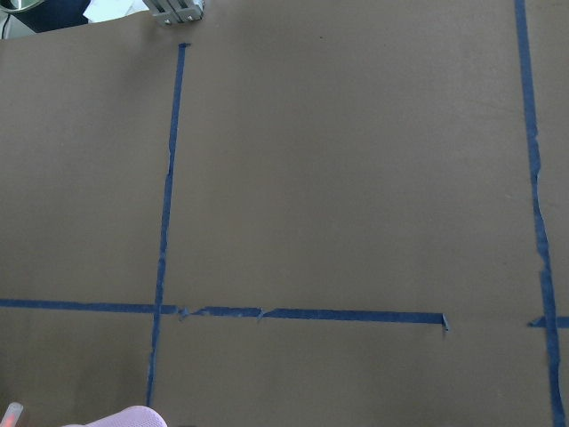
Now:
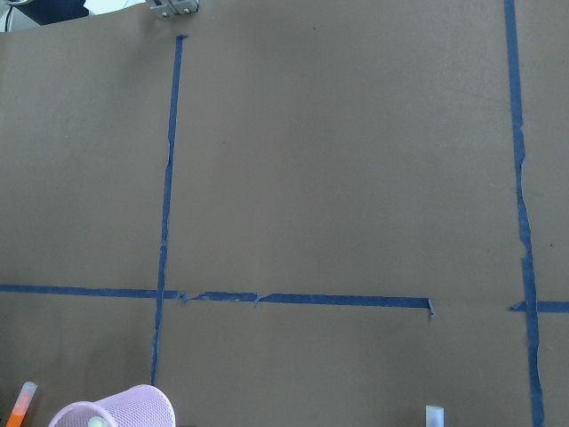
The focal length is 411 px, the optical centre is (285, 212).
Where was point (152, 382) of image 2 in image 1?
[147, 403]
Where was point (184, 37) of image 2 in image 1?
[187, 45]
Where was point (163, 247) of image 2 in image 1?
[161, 260]
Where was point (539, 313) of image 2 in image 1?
[559, 329]
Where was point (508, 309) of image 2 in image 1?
[527, 324]
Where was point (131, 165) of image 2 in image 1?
[129, 173]
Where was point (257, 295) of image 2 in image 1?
[261, 310]
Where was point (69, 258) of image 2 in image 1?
[62, 270]
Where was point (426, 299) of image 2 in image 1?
[440, 314]
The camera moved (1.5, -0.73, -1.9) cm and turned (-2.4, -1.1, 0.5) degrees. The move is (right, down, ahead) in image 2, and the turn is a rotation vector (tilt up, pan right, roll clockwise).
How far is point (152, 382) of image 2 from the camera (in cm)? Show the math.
Same point in image 1: (147, 403)
Lens distortion: small
Corrected for the turn = (147, 403) rotated by (2.4, 1.1, -0.5) degrees = (160, 382)
Shift in x = 160 - 152 = 8 px, too small to triangulate
Depth by eye ~ 47.6 cm
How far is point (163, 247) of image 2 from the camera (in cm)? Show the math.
Same point in image 1: (161, 260)
Lens distortion: small
Corrected for the turn = (161, 260) rotated by (2.4, 1.1, -0.5) degrees = (170, 243)
Shift in x = 170 - 163 = 7 px, too small to triangulate
Depth by eye ~ 50.6 cm
